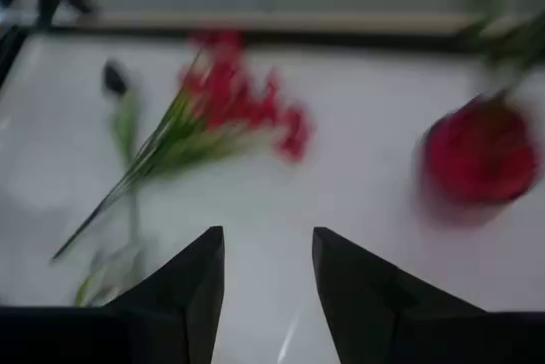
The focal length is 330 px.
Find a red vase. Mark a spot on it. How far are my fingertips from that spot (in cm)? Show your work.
Where the fingertips would meet: pixel (272, 240), depth ≈ 10.9 cm
Red vase: pixel (480, 151), depth ≈ 18.3 cm
Ahead = object depth − fingertip depth = 18.3 − 10.9 = 7.4 cm
Right of the fingertips ≈ 12.5 cm
Down from the fingertips ≈ -3.7 cm
Straight-line distance = √(ahead² + right² + down²) = √(7.4² + 12.5² + (-3.7)²) = 15.0 cm
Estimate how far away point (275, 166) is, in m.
0.325
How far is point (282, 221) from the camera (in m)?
0.306
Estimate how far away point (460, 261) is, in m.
0.239
